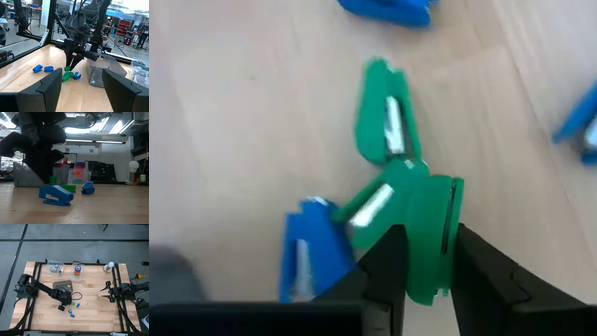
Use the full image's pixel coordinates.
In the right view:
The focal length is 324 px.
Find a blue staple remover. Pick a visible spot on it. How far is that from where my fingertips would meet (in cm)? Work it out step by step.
Where the fingertips would meet: at (425, 239), depth ~ 11.0 cm
Blue staple remover: at (313, 257), depth ~ 11.8 cm
Ahead = object depth - fingertip depth = 11.8 - 11.0 = 0.8 cm
Right of the fingertips ~ -4.0 cm
Down from the fingertips ~ 0.8 cm
Distance = sqrt(ahead**2 + right**2 + down**2) = sqrt(0.8**2 + (-4.0)**2 + 0.8**2) = 4.2 cm
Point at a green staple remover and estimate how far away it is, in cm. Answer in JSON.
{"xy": [424, 235], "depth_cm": 9.6}
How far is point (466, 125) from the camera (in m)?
0.133
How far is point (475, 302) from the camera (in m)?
0.073
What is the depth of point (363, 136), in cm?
12.0
